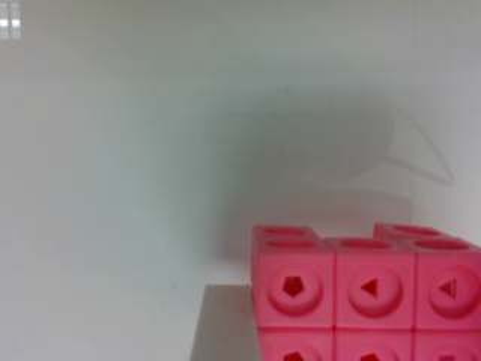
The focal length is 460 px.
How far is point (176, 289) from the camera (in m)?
0.165
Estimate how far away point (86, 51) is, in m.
0.156
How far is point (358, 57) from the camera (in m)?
0.161
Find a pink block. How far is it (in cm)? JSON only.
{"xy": [375, 268], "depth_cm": 11.0}
